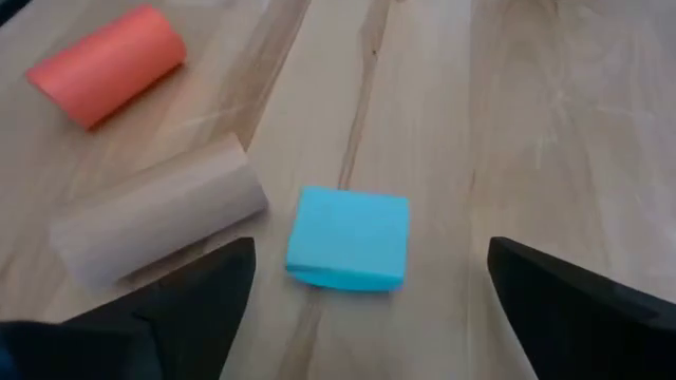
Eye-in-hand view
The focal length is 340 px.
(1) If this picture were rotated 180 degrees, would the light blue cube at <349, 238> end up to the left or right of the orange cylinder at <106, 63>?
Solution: left
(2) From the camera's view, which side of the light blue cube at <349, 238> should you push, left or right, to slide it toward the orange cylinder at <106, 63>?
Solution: right
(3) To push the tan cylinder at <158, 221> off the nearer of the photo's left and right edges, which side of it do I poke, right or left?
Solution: right
